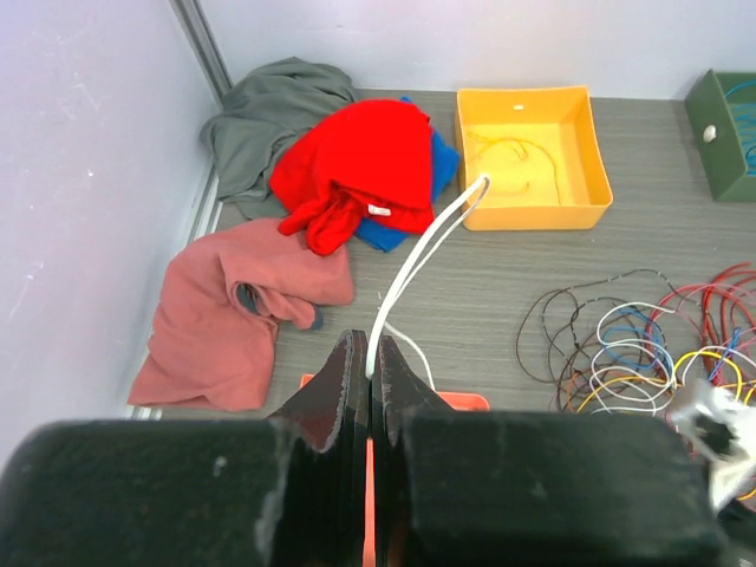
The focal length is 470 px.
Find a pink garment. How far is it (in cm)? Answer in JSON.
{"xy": [210, 347], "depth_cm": 52.8}
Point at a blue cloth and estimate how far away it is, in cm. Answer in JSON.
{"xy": [382, 236], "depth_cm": 61.5}
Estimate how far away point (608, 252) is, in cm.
60.5
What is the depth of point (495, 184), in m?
0.66
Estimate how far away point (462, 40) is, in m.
0.66
